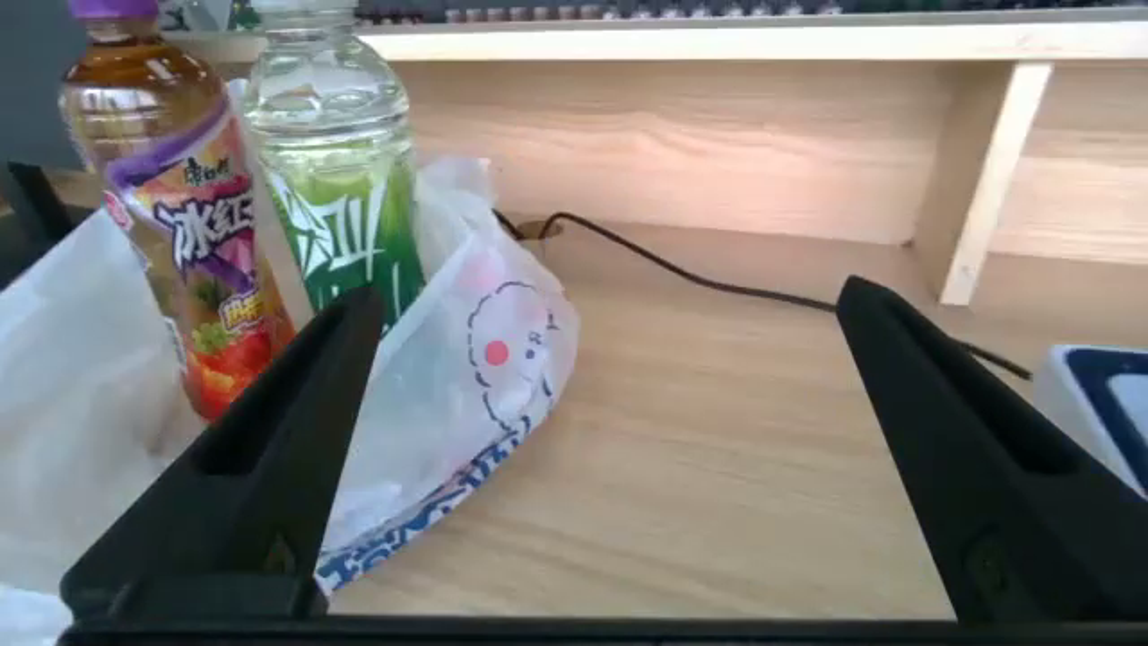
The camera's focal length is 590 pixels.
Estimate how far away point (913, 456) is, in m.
0.10
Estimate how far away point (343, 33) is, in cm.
23.1
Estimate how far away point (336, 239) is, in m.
0.25
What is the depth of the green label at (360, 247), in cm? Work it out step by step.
Physical size ≈ 5.2 cm
Edges: (294, 255), (413, 242)
Size in pixels = √((413 - 294)² + (255 - 242)²) = 120 px
Distance from the camera = focal length · physical size / size in pixels = 590 · 5.2 / 120 = 25.6 cm
